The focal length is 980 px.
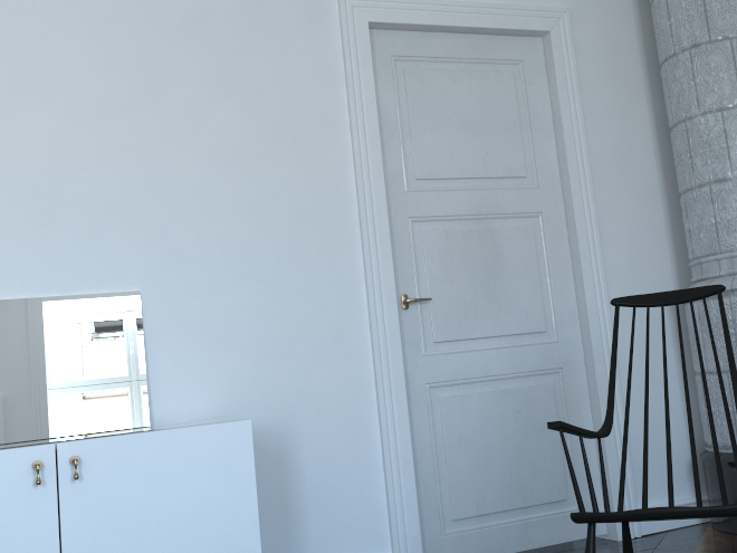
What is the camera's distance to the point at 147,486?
318 cm

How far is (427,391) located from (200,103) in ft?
4.98

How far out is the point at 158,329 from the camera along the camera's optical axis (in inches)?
150

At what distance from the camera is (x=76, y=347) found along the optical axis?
3.67m

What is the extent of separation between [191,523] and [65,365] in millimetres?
827

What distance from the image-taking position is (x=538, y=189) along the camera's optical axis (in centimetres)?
452

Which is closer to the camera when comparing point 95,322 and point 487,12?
point 95,322

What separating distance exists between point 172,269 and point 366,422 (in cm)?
99

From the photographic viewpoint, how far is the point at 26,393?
141 inches

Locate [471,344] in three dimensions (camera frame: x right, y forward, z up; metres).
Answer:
(0.45, 4.31, -0.30)

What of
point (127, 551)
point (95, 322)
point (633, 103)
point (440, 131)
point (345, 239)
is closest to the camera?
point (127, 551)

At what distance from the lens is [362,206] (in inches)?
162

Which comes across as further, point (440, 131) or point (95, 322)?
point (440, 131)

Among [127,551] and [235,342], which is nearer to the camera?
[127,551]

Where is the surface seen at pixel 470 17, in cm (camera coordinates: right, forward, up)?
(47, 442, 119)

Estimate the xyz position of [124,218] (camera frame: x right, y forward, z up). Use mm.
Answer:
(-924, 3815, 225)

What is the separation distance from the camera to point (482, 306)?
4.34 meters

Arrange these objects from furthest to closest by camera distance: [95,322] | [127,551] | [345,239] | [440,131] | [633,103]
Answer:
[633,103] > [440,131] > [345,239] > [95,322] > [127,551]

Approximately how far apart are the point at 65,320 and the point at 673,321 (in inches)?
107

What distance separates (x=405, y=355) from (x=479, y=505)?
2.32 ft

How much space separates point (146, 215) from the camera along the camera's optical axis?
3845 mm

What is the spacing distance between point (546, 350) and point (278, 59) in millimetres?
1741

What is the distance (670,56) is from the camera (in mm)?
4426
